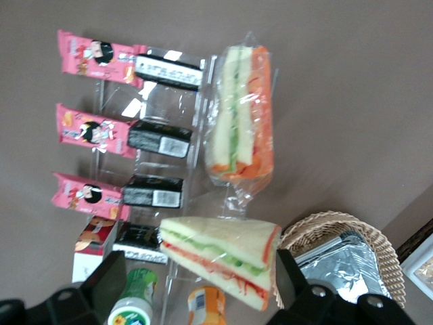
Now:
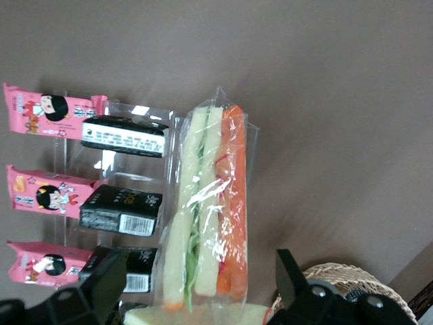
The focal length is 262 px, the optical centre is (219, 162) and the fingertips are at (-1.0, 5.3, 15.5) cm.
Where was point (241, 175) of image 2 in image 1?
[268, 93]
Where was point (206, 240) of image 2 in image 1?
[243, 129]
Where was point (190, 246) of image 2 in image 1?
[231, 133]
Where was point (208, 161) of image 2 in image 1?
[243, 81]
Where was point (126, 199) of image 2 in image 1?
[164, 128]
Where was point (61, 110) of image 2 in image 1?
[108, 54]
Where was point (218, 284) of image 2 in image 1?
[252, 160]
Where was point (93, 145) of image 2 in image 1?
[143, 76]
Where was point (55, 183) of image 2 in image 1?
[98, 120]
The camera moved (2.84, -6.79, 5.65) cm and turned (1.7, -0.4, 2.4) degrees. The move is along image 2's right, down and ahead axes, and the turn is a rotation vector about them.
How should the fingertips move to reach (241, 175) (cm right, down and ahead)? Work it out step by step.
In image 1: (268, 93)
Lens distortion: small
Corrected for the turn = (268, 93) rotated by (-1.7, 0.4, -2.4) degrees = (267, 99)
Shift in y = 99 - 175 = -76 px
Pixels from centre = 99 - 162 = -63 px
Depth = (focal length · move down - pixels from centre · move ahead) / shift = (262 · (-6.79) - (-63) · 5.65) / (-76) = (-1778.98 - (-355.95)) / (-76) = -1423.03 / (-76) = 18.7 cm
Right of the camera = (x - centre x) · depth / focal length = (241 - 219) · 18.7 / 262 = 1.6 cm
Down from the camera = (y - centre y) · depth / focal length = (175 - 162) · 18.7 / 262 = 0.9 cm
From the fingertips = (right, down, depth) - fingertips = (1.6, 0.9, 18.7) - (-1.0, 5.3, 15.5) = (2.6, -4.4, 3.2) cm
Is that point where the fingertips would close? no
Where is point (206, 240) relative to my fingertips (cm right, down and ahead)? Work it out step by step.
In image 1: (243, 129)
Lens distortion: small
Corrected for the turn = (243, 129) rotated by (-1.7, 0.4, -2.4) degrees = (244, 136)
Shift in y = 136 - 240 = -104 px
Pixels from centre = 136 - 162 = -26 px
Depth = (focal length · move down - pixels from centre · move ahead) / shift = (262 · (-6.79) - (-26) · 5.65) / (-104) = (-1778.98 - (-146.9)) / (-104) = -1632.08 / (-104) = 15.7 cm
Right of the camera = (x - centre x) · depth / focal length = (206 - 219) · 15.7 / 262 = -0.8 cm
Down from the camera = (y - centre y) · depth / focal length = (240 - 162) · 15.7 / 262 = 4.7 cm
From the fingertips = (right, down, depth) - fingertips = (-0.8, 4.7, 15.7) - (-1.0, 5.3, 15.5) = (0.2, -0.6, 0.2) cm
Is that point where the fingertips would close? yes
